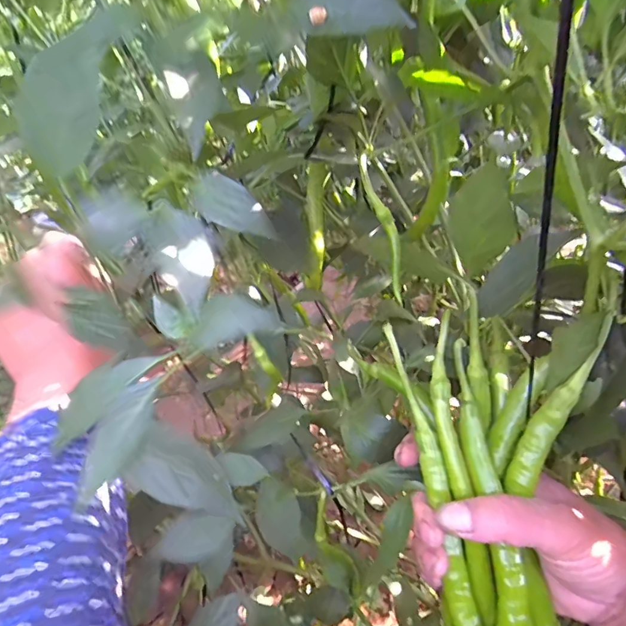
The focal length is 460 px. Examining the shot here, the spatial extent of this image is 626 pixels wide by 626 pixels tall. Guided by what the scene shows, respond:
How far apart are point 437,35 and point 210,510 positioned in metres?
0.324

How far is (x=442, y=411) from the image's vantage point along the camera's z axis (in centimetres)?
26.7

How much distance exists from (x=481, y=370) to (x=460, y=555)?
0.107 metres

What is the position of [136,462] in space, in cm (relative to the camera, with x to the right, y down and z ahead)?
(-11.6, 9.8, 30.1)

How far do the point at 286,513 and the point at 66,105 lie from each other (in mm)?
330

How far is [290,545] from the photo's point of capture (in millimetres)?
382

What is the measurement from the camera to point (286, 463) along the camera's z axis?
0.388m

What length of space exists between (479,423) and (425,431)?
0.032 meters

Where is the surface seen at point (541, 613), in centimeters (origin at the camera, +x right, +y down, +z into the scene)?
(13.4, 17.7, 26.4)

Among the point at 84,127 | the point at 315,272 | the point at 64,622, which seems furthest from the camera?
the point at 315,272

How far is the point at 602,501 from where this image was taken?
291mm

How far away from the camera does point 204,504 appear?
0.296 meters

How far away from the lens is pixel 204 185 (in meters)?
0.229

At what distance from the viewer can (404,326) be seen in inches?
19.13

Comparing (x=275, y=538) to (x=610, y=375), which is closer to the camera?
(x=610, y=375)

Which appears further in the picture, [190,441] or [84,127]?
[190,441]

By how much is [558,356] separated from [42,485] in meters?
0.280

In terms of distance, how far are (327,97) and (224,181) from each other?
0.079 m

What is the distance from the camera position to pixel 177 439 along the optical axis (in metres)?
0.310

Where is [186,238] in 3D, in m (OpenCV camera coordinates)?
(-0.063, -0.037, 0.227)

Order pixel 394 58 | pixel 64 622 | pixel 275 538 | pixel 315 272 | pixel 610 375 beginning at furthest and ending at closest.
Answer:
pixel 315 272 → pixel 275 538 → pixel 394 58 → pixel 610 375 → pixel 64 622

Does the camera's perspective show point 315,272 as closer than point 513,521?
No

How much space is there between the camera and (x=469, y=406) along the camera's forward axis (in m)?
0.270
